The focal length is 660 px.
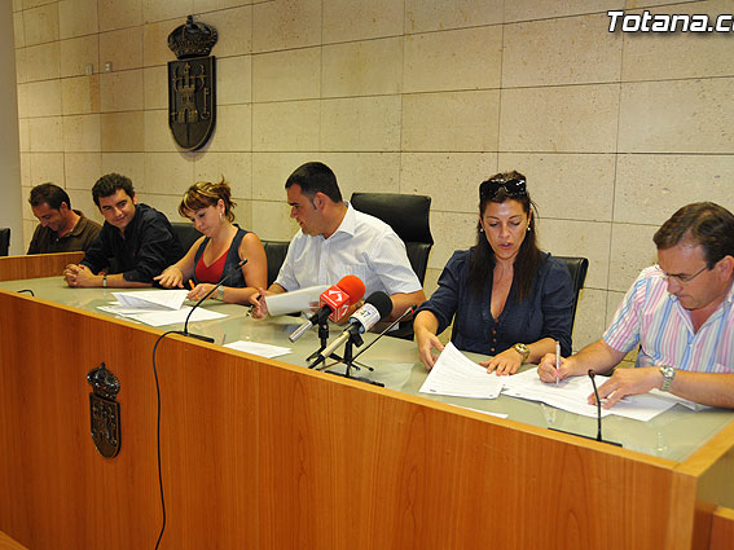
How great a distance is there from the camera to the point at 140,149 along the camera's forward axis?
5827 mm

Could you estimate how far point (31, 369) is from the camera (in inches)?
91.3

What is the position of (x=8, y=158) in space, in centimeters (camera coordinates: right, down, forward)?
(-363, -118, 679)

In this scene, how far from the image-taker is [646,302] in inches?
73.0

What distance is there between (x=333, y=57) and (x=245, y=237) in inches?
71.9

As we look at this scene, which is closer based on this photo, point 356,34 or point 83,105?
point 356,34

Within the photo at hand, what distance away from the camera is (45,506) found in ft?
7.61

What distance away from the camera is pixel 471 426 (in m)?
1.17

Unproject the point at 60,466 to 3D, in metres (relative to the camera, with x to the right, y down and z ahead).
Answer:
(-1.03, 0.64, 2.24)

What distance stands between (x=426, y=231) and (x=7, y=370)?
69.9 inches

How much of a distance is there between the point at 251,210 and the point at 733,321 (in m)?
3.87

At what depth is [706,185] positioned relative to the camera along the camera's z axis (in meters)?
3.07

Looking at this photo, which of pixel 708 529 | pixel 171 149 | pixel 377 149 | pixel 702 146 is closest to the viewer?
pixel 708 529

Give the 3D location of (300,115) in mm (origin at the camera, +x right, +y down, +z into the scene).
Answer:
(-461, -1115, 4648)

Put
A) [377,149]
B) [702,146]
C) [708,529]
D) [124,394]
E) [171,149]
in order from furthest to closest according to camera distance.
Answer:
[171,149]
[377,149]
[702,146]
[124,394]
[708,529]

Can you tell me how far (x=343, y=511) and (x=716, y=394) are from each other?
0.86m

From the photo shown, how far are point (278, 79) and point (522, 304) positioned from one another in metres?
3.17

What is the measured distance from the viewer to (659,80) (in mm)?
3135

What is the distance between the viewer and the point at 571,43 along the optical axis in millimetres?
3381

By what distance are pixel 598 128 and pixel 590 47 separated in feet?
1.35

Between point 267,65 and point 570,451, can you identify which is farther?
point 267,65

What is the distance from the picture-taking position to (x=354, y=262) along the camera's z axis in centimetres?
288
